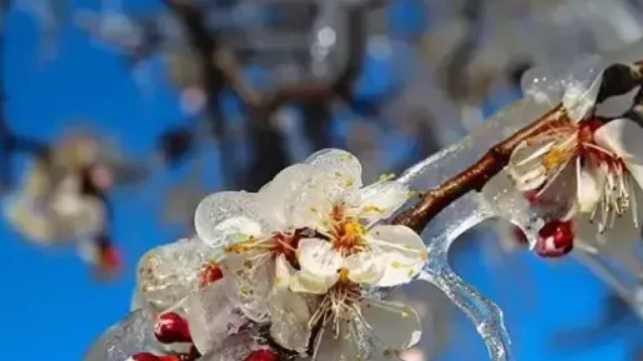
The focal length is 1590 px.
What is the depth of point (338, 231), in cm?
20.4
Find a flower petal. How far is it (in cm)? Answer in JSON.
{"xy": [289, 319], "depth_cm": 19.8}
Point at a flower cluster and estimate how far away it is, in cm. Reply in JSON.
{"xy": [271, 331], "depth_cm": 19.7}
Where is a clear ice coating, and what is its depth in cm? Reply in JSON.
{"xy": [465, 292], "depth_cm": 21.1}
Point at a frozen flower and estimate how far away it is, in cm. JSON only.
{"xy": [308, 240], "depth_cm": 20.1}
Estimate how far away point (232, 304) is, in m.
0.20
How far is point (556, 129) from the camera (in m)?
0.22
